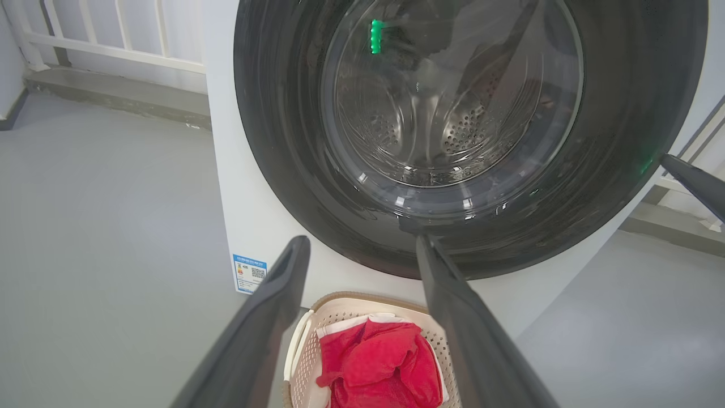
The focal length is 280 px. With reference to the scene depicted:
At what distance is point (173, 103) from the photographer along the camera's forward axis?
3.955 ft

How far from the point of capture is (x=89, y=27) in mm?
1165

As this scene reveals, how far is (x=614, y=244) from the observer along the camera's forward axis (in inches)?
44.47

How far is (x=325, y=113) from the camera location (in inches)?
14.17

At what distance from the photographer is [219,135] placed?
1.297ft

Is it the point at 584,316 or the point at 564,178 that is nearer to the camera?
the point at 564,178

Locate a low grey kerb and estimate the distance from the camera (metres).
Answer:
[114, 98], 1.194 metres

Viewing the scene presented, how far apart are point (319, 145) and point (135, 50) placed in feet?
4.901

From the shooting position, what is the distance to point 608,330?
74.5cm

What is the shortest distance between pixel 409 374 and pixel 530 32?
0.479 meters

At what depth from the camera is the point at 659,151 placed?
0.277 meters

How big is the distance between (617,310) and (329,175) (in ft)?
3.263

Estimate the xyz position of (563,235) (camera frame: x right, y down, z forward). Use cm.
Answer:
(26.0, 2.3, 35.3)

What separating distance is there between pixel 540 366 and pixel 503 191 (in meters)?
0.493

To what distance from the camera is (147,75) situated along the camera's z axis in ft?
4.263

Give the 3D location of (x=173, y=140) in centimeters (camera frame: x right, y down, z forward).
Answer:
(-83.4, -33.7, 116.1)

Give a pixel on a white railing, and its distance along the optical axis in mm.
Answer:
(135, 55), 1219 mm

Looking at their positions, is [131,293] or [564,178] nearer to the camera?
[564,178]

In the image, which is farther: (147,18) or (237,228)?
(147,18)
